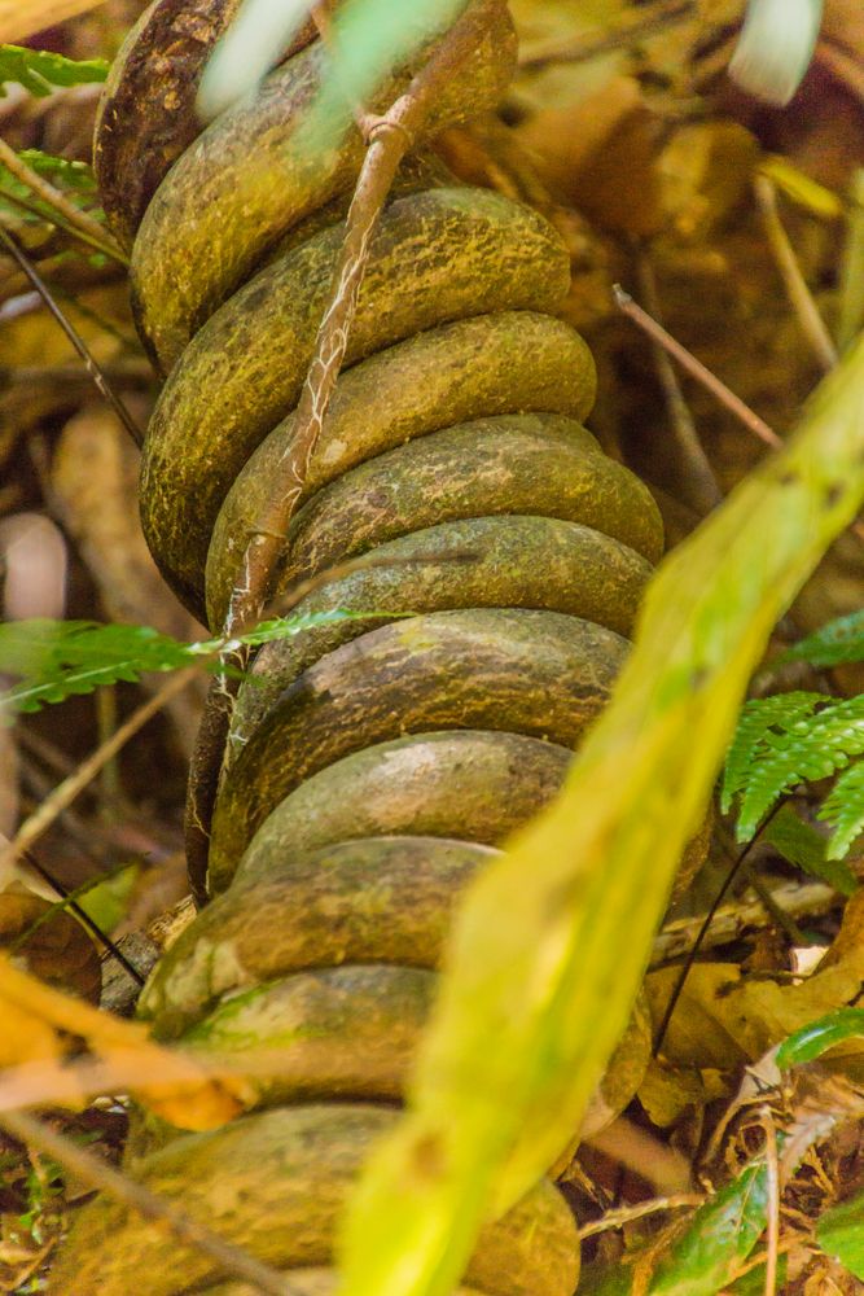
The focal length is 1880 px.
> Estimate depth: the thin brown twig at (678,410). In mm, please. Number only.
596
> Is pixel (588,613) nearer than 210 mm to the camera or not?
No
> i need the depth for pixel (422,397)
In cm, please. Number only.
42.8
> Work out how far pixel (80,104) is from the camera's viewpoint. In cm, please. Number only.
59.6
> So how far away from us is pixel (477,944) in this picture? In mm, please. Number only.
289
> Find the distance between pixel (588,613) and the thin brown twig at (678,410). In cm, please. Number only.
19.5
